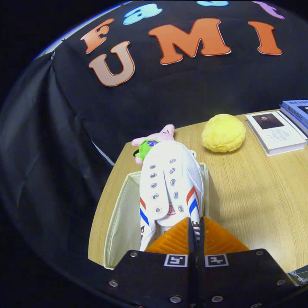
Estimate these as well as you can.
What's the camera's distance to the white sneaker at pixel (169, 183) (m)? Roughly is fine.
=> Roughly 0.15 meters from the viewpoint.
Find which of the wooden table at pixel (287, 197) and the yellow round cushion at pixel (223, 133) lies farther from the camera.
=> The yellow round cushion is the farther one.
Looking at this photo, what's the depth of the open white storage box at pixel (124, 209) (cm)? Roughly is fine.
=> 27 centimeters, roughly.
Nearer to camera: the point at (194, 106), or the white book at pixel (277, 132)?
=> Should be the white book at pixel (277, 132).
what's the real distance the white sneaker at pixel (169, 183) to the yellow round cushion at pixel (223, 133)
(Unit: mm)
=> roughly 339 millimeters
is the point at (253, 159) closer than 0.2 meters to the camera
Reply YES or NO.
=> NO
